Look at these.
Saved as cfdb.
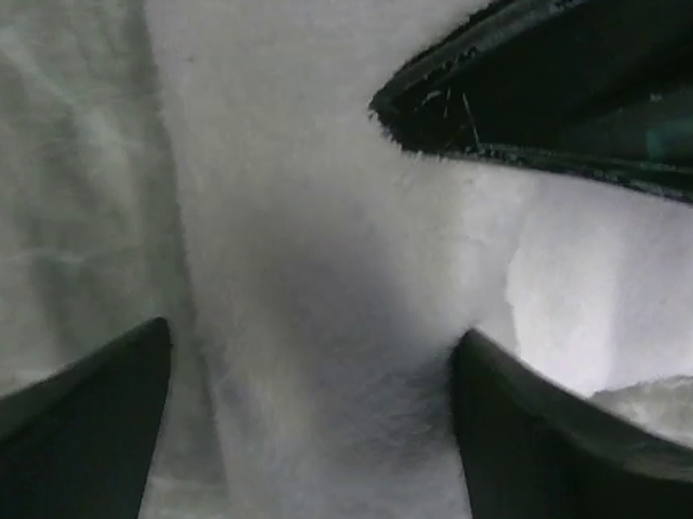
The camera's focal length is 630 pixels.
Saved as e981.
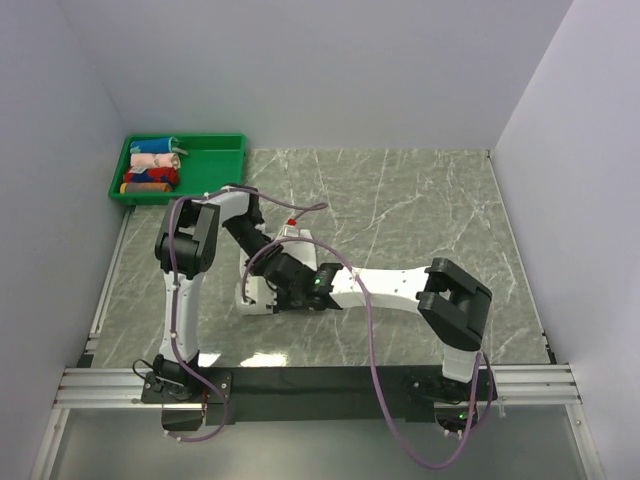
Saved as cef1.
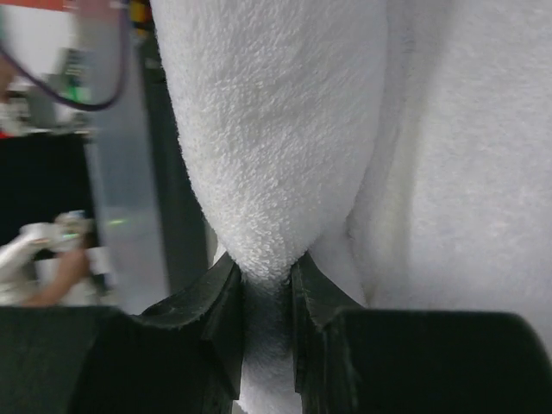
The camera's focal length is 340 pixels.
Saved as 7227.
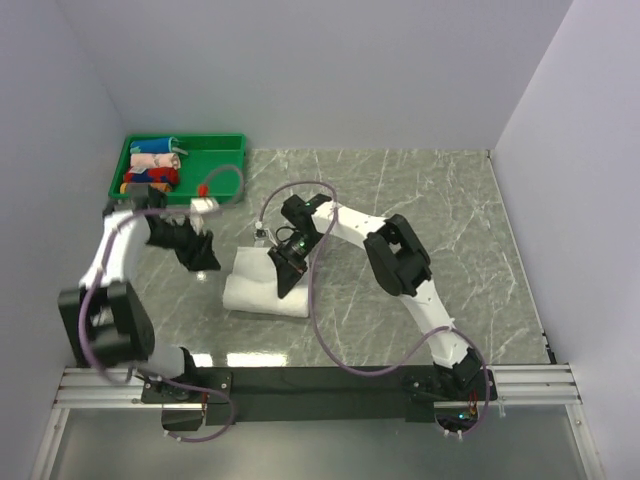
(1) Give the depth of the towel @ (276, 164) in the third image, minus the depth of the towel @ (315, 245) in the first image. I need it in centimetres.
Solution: -2 centimetres
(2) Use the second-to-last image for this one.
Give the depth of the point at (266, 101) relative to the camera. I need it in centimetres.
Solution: 11 centimetres
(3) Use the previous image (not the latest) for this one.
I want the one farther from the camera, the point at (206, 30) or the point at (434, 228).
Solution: The point at (434, 228)
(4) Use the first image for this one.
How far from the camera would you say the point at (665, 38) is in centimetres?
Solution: 10 centimetres
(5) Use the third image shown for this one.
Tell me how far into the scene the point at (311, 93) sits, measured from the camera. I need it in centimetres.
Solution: 11 centimetres
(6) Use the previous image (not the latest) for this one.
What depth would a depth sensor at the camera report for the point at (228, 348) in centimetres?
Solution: 10 centimetres
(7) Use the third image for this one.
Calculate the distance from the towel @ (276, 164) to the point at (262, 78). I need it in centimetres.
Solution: 3 centimetres
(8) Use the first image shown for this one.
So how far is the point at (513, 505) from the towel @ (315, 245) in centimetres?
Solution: 6 centimetres
